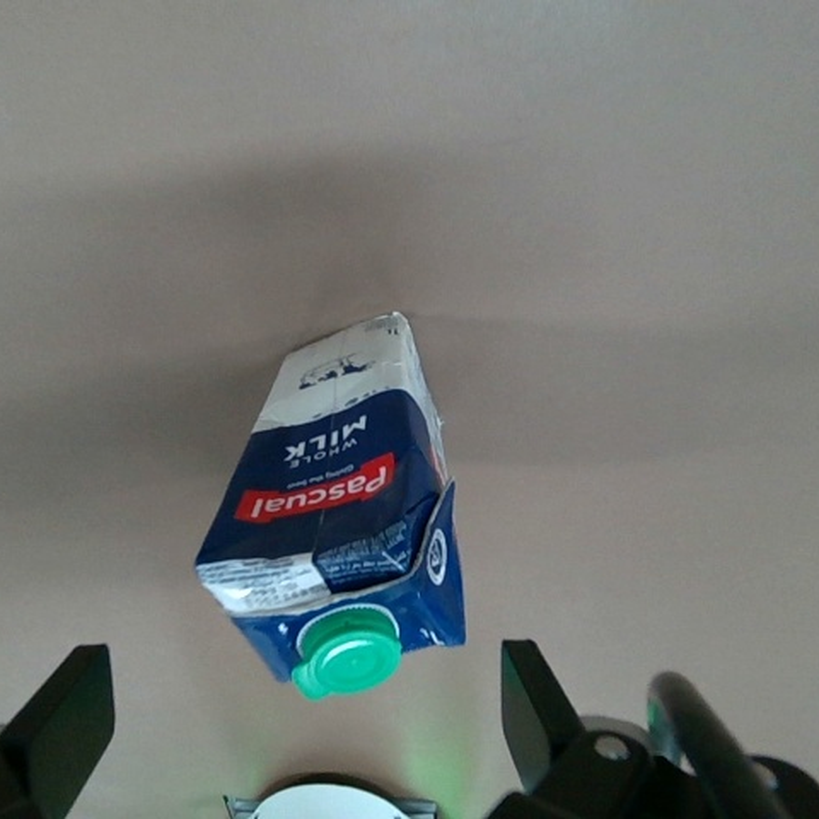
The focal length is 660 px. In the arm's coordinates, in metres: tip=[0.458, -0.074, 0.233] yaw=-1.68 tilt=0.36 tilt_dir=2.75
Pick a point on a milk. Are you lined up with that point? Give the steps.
Milk: at (338, 521)
Going straight down, the gripper lands at: (326, 552)
Error right in the image ≈ 0.002 m
Error up in the image ≈ 0.002 m
Image right, in the arm's axes = (cos(yaw), sin(yaw)) = (cos(-1.68), sin(-1.68)) = (-0.109, -0.994)
Image up, in the arm's axes = (-sin(yaw), cos(yaw)) = (0.994, -0.109)
Move = error right × image right + error up × image up = 0.002 × (-0.109, -0.994) + 0.002 × (0.994, -0.109) = (0.002, -0.002) m
Goal = tip + move = (0.458, -0.074) + (0.002, -0.002) = (0.460, -0.076) m
Distance to move = √(0.002² + (-0.002)²) = 0.003 m
Lined up (within 0.02 m)? 0.003 < 0.02, so yes
